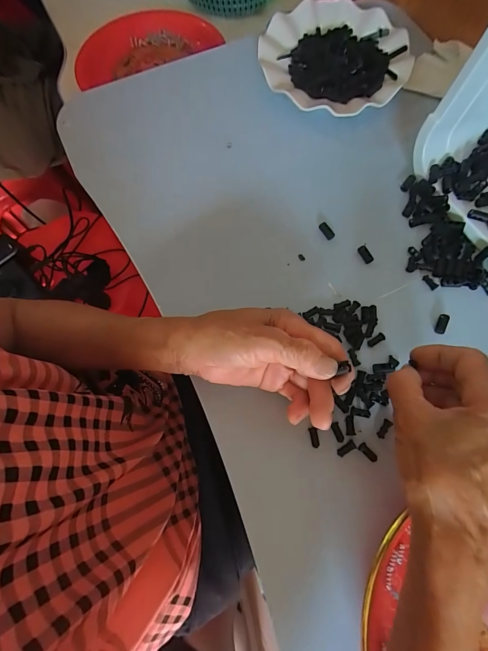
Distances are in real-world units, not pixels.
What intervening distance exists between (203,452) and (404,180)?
1.340ft

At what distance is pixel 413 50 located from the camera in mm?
370

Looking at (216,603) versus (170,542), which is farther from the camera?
(216,603)

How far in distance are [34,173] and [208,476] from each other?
2.426 feet

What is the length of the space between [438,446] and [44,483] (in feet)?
0.775

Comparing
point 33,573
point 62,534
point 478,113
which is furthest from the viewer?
point 478,113

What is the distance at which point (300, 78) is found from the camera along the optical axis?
37.3 centimetres

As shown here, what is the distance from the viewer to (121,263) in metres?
0.645

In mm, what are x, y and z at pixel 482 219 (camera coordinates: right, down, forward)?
(241, -105, 301)

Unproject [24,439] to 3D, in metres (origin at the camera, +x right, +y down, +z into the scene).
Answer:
(-0.138, 0.073, 0.206)

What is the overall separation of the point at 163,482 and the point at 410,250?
356 millimetres

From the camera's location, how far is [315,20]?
1.346ft

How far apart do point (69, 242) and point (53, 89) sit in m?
0.317

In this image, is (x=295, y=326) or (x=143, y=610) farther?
(x=143, y=610)

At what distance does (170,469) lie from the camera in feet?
1.159

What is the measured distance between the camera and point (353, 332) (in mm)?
291

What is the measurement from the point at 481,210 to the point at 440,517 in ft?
0.981

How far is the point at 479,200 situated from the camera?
309mm

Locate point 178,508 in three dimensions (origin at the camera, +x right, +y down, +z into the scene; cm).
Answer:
(-7.1, 20.6, 35.4)

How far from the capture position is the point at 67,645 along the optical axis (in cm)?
18.1

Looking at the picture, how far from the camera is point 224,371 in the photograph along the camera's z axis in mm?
244

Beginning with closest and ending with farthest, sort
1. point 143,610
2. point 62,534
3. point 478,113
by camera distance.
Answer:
point 62,534
point 143,610
point 478,113
